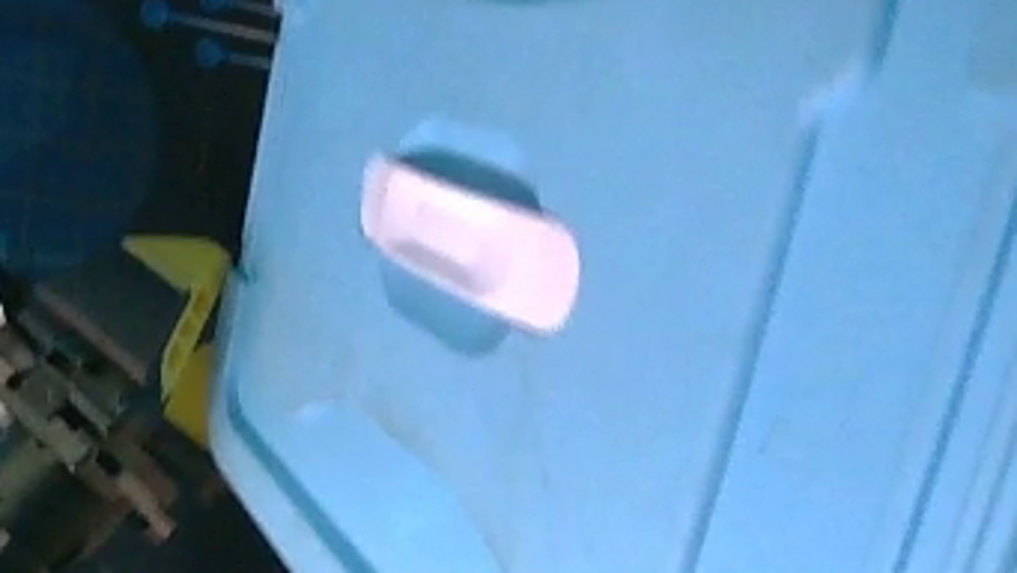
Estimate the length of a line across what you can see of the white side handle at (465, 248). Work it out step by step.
Real span ≈ 2.6 cm
Opposite edges: (451, 289), (485, 194)
Apparent span = √((485 − 451)² + (289 − 194)²) = 101 px
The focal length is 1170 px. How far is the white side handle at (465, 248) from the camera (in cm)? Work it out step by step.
Distance = focal length × real span ÷ apparent span = 1170 × 2.6 ÷ 101 = 30.1 cm
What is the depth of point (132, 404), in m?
0.416
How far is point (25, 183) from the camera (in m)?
0.734
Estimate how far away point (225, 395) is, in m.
0.437
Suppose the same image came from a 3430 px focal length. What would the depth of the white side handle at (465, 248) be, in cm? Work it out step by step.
Distance = focal length × real span ÷ apparent span = 3430 × 2.6 ÷ 101 = 88.3 cm
